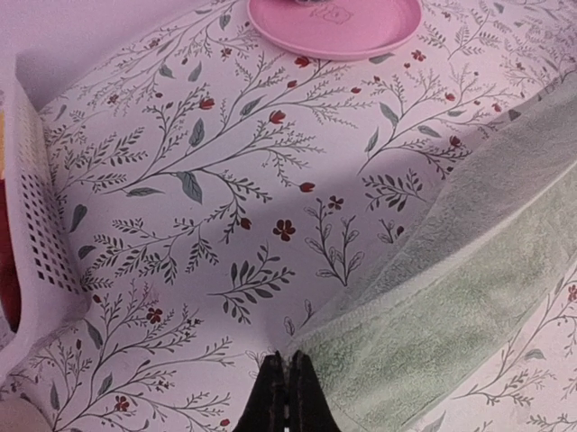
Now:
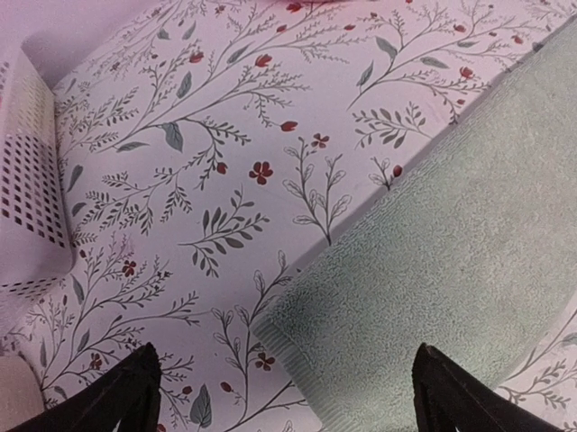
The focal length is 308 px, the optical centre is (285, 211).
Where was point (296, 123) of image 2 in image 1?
[313, 185]
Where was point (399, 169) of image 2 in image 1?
[402, 229]
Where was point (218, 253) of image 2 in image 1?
[249, 302]
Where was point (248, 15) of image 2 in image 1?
[257, 64]
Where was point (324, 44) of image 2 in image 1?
[333, 106]
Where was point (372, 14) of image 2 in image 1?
[375, 78]
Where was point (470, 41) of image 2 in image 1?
[458, 110]
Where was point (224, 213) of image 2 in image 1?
[252, 266]
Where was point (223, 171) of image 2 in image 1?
[247, 226]
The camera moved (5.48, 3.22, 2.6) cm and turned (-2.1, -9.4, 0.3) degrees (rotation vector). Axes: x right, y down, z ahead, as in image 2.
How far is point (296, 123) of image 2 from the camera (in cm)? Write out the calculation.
In image 1: (313, 185)
Lens distortion: small
Without the rotation = (313, 185) rotated by (2.1, 9.4, -0.3) degrees = (365, 172)
Shift in x = 365 − 296 = 69 px
Pixels from centre = 365 − 285 = 80 px
Depth = (focal length × move right − pixels from centre × move ahead) / shift = (308 × 5.48 − 80 × 2.6) / 69 = (1687.84 − 208) / 69 = 1479.84 / 69 = 21.4 cm
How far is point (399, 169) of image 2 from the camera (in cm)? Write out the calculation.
In image 1: (402, 229)
Lens distortion: too large to triangulate
Estimated depth ≈ 18.5 cm
